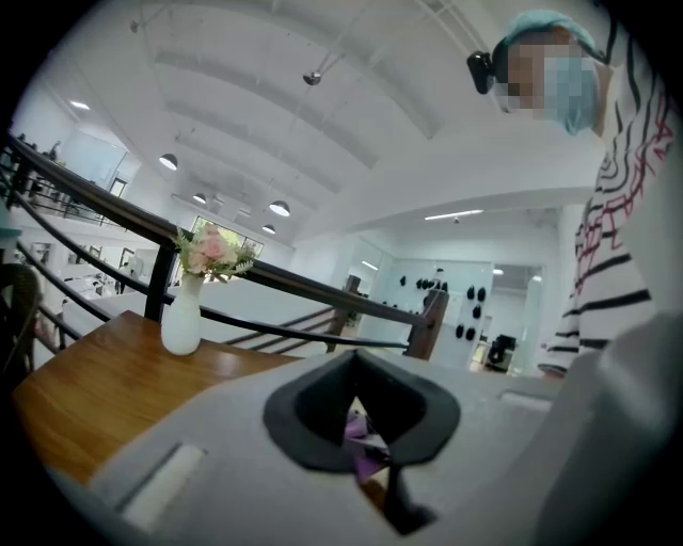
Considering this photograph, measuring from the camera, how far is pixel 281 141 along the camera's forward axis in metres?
3.071

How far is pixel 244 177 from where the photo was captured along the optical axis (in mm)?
4067

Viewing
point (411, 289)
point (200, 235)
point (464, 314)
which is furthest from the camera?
point (411, 289)

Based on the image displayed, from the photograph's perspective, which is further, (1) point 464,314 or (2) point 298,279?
(1) point 464,314

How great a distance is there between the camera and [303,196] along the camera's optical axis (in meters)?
4.868

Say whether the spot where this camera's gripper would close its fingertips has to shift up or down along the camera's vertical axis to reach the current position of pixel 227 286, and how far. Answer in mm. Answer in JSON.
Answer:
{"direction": "down", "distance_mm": 112}

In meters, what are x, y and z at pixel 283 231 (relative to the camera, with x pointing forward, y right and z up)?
(5.818, -2.482, 1.543)

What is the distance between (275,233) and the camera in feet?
18.677

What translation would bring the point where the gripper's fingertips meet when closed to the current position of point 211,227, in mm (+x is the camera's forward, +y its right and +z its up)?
(209, -342, 163)

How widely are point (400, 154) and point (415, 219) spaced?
5.486 feet

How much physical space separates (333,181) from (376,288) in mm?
3455

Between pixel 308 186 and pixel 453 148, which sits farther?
pixel 308 186

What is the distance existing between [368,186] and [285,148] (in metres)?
2.341

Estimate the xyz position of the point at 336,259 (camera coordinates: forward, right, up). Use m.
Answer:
(3.595, -0.259, 0.282)

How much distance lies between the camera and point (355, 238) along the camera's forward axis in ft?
12.413

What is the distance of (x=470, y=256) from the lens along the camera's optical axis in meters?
3.341

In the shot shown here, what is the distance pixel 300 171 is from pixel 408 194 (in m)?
3.251

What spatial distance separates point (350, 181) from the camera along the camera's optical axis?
13.063 feet

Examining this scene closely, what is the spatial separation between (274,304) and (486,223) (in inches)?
183.16

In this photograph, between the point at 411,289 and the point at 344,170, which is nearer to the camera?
the point at 344,170

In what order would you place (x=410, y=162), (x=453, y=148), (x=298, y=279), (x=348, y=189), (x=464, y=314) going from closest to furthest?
(x=298, y=279) < (x=453, y=148) < (x=410, y=162) < (x=464, y=314) < (x=348, y=189)

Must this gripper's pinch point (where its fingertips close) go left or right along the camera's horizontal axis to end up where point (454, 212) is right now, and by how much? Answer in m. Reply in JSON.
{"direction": "right", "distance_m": 1.292}

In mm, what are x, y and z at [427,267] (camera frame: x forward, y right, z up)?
(4362, 2273, 145)

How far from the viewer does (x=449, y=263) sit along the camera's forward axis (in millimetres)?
3870

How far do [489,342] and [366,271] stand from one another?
3937mm

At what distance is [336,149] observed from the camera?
10.328ft

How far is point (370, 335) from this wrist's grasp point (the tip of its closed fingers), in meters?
3.959
